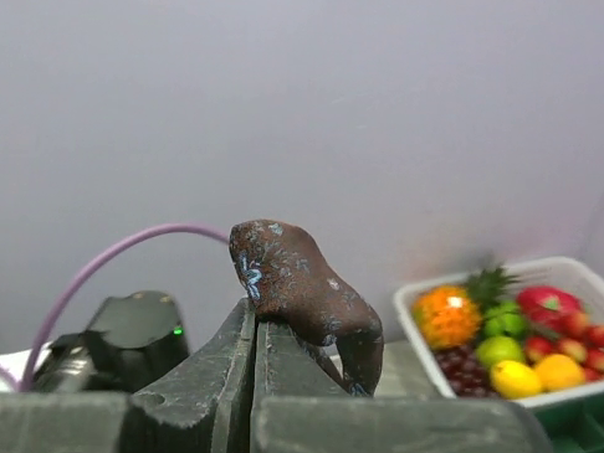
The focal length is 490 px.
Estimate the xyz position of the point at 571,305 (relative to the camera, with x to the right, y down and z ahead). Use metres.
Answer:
(0.437, 0.130, 0.807)

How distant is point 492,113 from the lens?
711mm

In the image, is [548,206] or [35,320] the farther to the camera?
[548,206]

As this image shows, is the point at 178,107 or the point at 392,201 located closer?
the point at 178,107

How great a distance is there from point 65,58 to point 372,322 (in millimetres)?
533

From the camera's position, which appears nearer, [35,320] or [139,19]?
[139,19]

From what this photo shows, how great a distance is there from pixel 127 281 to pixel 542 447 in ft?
2.431

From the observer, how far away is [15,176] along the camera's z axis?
59.5cm

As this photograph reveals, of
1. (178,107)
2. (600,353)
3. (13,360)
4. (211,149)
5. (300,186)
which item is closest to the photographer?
(13,360)

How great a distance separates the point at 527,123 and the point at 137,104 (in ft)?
1.793

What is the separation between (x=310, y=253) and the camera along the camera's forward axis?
0.448 feet

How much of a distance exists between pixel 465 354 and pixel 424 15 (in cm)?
50.0

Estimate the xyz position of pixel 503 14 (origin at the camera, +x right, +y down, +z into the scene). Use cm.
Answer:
(25.2, -26.6, 63.5)

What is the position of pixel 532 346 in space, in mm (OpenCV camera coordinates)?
(357, 188, 765)

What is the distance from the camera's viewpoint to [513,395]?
686 millimetres

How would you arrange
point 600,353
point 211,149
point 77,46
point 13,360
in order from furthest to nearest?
point 600,353
point 211,149
point 77,46
point 13,360

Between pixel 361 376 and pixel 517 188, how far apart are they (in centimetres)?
72.8

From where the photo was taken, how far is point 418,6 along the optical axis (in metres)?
0.602

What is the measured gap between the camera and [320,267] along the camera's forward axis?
0.450ft

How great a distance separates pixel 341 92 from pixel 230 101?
142mm

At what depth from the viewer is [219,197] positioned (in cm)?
67.8

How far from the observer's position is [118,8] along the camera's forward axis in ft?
1.722

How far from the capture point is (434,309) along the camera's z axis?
787 millimetres
